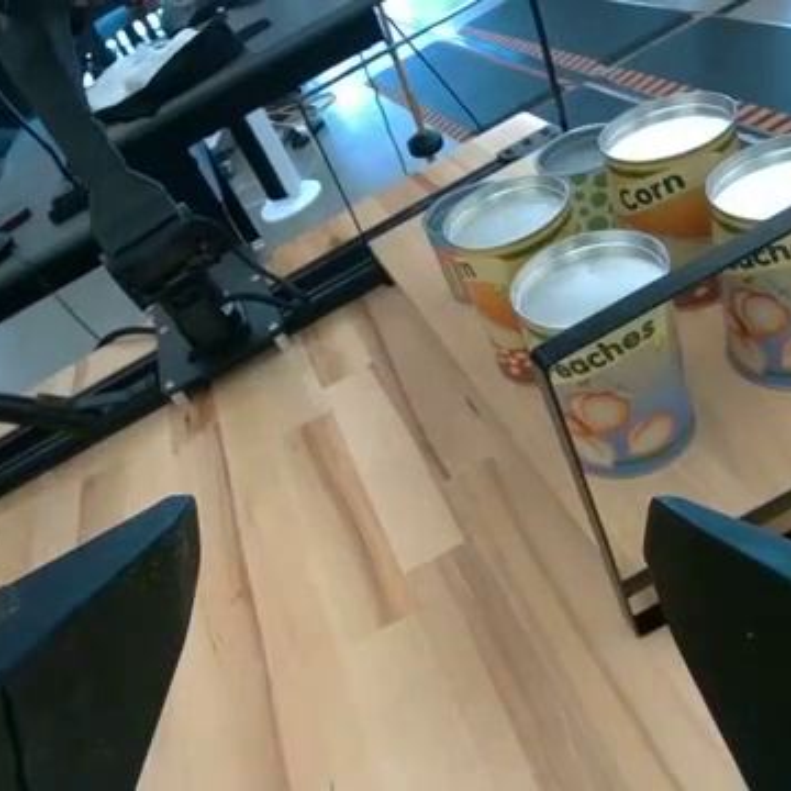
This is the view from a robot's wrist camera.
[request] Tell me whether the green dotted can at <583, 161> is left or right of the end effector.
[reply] right
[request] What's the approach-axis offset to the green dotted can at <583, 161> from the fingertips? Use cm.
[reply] about 35.8 cm
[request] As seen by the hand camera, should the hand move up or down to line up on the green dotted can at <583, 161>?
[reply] up
